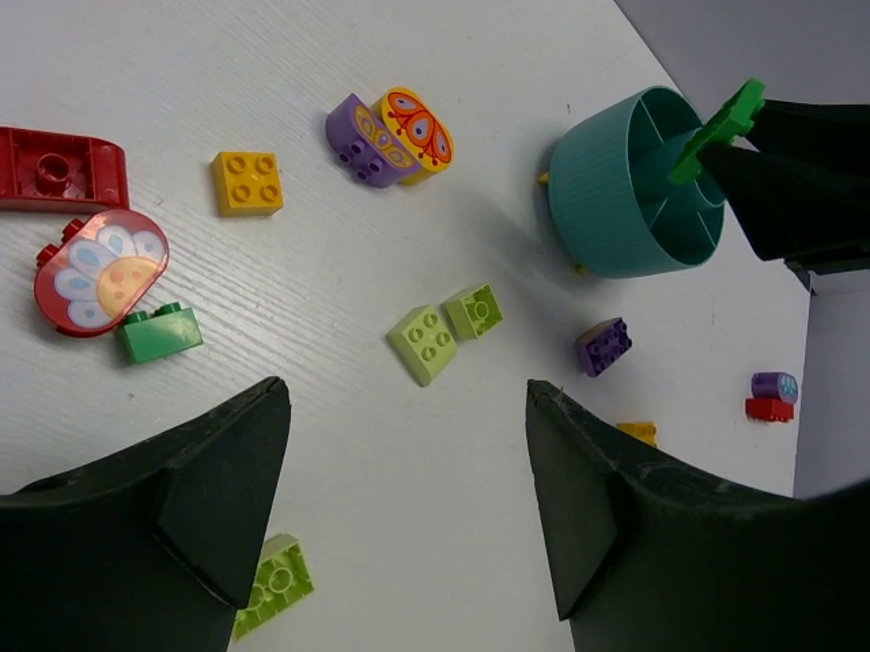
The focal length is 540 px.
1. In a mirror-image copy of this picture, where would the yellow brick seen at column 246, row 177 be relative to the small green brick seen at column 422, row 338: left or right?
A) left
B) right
B
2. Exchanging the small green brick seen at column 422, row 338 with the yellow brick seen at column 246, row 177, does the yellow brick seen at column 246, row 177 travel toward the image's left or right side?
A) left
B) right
B
